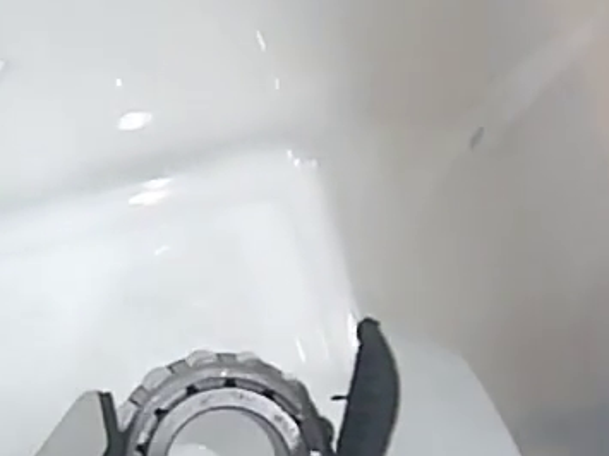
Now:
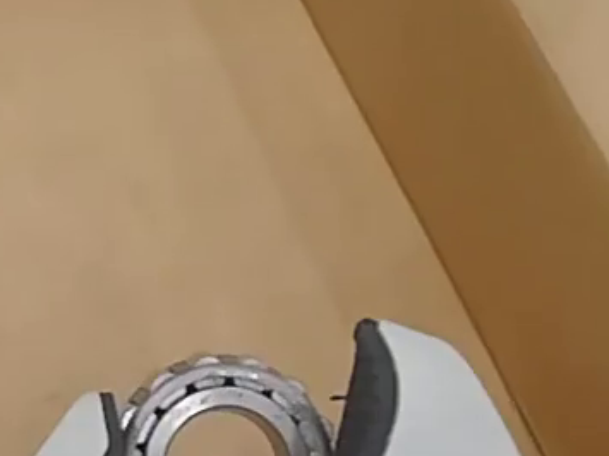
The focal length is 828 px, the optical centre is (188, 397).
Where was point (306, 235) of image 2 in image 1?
out of view
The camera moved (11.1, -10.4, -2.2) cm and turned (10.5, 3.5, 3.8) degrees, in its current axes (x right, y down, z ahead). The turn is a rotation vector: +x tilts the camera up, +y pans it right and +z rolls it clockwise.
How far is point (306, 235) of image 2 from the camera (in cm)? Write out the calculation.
Same point in image 1: out of view, so can't triangulate
Estimated depth ≈ 24.9 cm
